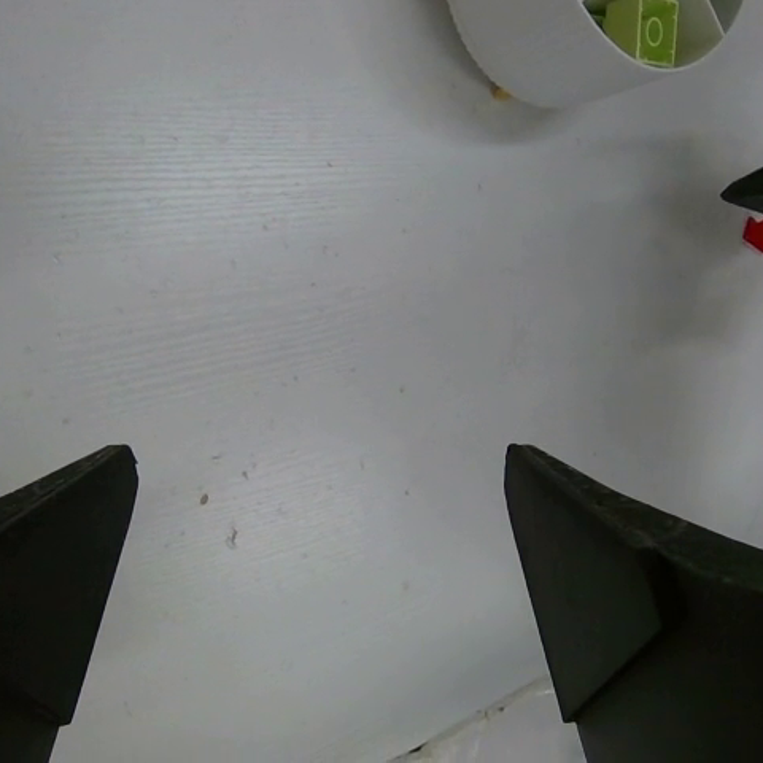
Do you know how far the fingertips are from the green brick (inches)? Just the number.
11.7
